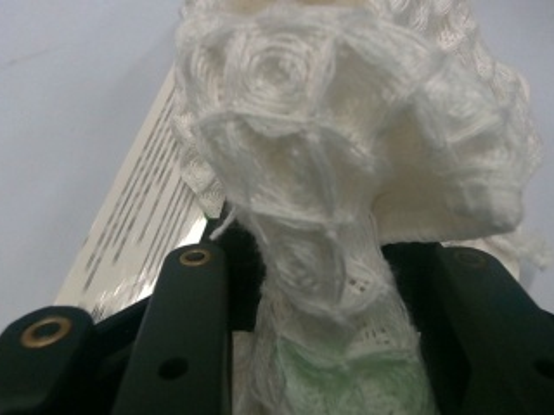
Find the depth of the spot at 544,156. Somewhere near 0.142 m.
Find the depth of the spot at 61,158. Somewhere near 0.132 m.
Find the depth of the spot at 163,194. Somewhere near 0.100 m.
Find the depth of the spot at 262,45. Somewhere near 0.066 m.
Find the depth of the spot at 366,165. Somewhere near 0.065 m.
